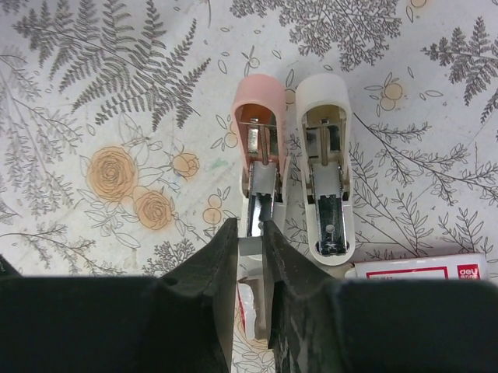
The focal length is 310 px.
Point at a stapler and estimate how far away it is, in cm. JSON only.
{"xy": [322, 100], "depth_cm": 11.6}
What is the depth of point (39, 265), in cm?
23.3
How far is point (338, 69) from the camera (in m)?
0.18
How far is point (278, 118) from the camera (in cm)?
12.9
